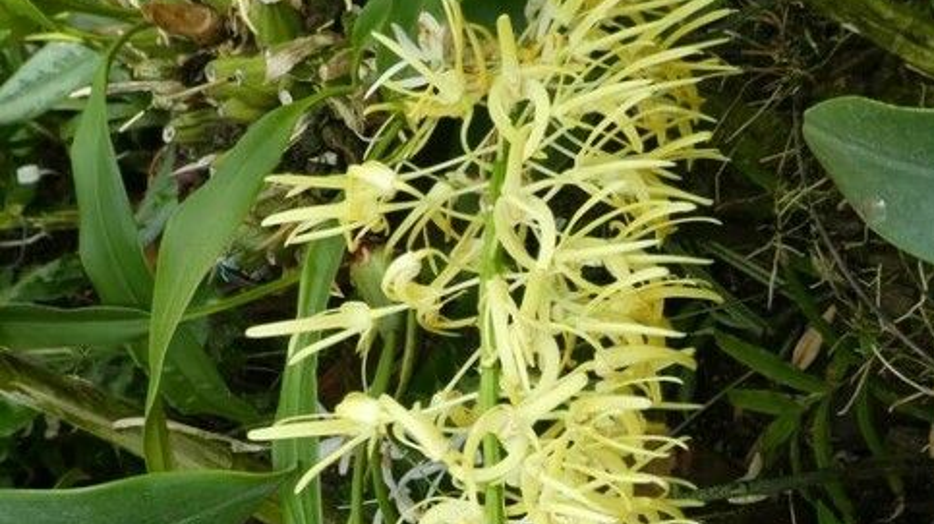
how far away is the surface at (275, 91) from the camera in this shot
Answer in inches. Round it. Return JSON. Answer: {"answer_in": 25}
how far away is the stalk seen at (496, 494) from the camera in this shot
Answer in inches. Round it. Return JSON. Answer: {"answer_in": 20}
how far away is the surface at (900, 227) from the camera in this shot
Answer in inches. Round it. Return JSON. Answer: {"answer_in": 19}
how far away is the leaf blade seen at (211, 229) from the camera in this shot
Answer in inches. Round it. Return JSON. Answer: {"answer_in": 21}
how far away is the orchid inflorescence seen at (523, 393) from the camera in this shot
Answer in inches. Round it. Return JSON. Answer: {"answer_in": 20}
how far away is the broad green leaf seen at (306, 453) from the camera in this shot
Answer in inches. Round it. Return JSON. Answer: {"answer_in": 23}
